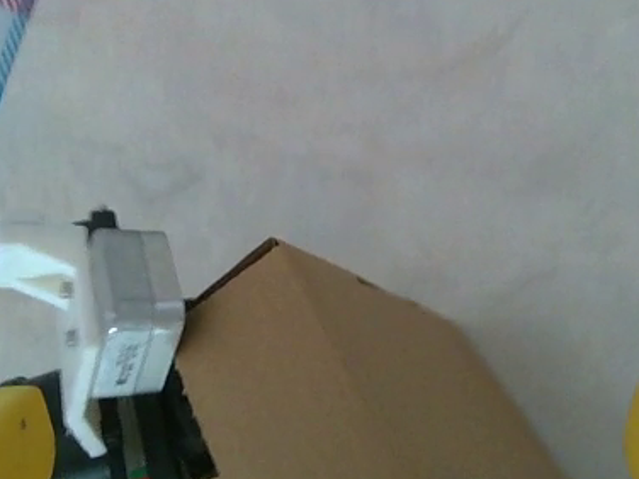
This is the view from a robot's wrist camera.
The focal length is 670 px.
Which way is the cardboard at (373,449) from the fingertips, left or right, and how far? I need it in millimetres.
11 mm right
wrist view, fingers at the cardboard at (373,449), up or down?
down
Question for the scene: gripper goes 25 mm ahead in its facing direction — is the cardboard at (373,449) still beyond it? (yes/no)
yes
